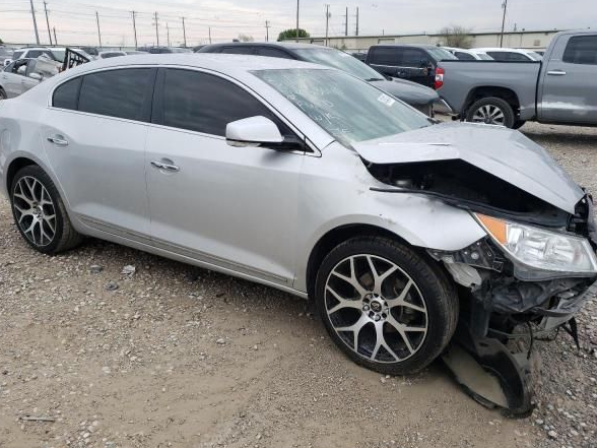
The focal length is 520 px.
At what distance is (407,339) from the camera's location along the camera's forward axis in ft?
9.01

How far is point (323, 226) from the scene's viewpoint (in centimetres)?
286

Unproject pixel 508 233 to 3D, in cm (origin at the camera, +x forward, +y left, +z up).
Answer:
(244, -98, -4)

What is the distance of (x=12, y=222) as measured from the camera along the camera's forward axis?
535cm

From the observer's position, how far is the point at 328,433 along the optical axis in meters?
2.50

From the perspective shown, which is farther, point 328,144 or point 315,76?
point 315,76

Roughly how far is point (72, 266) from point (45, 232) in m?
0.39

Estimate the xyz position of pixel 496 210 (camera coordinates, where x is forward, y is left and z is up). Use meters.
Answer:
(2.53, -0.96, 0.06)

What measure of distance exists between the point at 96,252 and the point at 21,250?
687mm

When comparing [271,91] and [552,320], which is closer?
[552,320]

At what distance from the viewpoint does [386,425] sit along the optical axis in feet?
8.36

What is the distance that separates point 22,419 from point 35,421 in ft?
0.23

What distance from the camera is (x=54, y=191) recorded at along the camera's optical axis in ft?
13.7

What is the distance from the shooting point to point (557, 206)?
2.58 metres

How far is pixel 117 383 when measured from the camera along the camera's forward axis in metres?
2.85

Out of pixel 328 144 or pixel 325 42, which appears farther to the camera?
pixel 325 42

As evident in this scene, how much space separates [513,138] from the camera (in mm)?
3361

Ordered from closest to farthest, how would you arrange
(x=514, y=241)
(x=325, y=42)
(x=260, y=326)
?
(x=514, y=241), (x=260, y=326), (x=325, y=42)

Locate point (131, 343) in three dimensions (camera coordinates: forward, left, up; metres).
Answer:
(3.23, 1.04, -0.75)

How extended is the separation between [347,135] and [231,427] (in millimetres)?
1733

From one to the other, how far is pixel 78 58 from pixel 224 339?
765cm

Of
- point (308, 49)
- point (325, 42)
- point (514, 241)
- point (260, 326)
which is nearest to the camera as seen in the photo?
point (514, 241)

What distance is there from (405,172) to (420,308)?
76 cm
